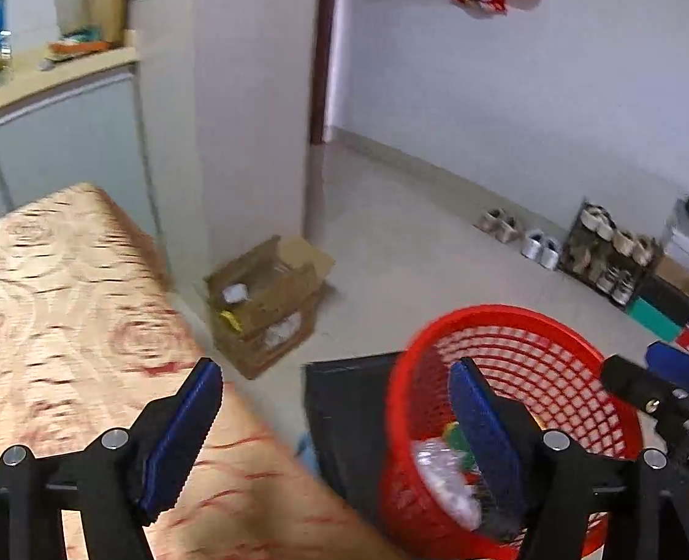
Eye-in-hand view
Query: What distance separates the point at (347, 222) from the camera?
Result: 158.8 cm
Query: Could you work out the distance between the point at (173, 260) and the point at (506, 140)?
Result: 151.6 cm
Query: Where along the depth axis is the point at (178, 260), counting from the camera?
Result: 100.8 cm
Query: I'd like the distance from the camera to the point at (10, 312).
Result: 21.3 cm
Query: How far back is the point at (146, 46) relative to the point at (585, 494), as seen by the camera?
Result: 56.4 cm
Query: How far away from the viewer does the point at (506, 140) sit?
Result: 159.4 cm
